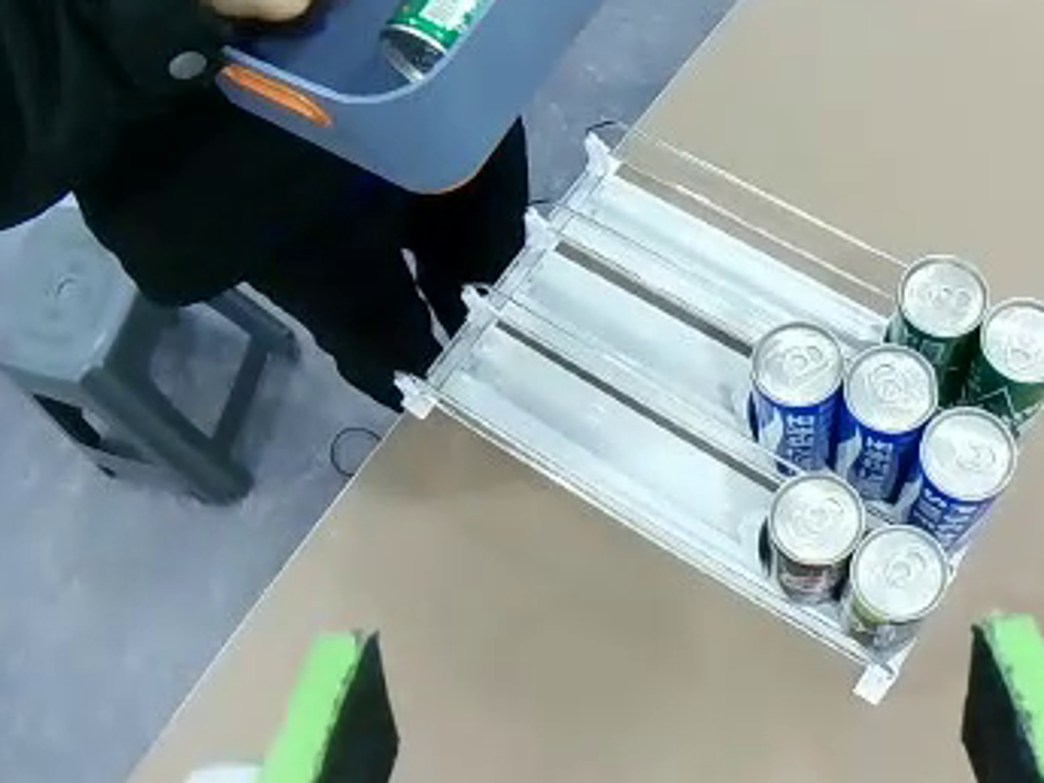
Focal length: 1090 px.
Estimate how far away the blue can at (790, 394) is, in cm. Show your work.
Actual span: about 4.9 cm
Opposite edges: (749, 390), (840, 400)
Span in pixels = sqrt((840 - 749)^2 + (400 - 390)^2) = 92 px
Distance = focal length * actual span / span in pixels = 1090 * 4.9 / 92 = 58.1 cm
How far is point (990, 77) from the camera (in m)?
0.834
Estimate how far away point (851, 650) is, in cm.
64.7
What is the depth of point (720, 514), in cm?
69.5
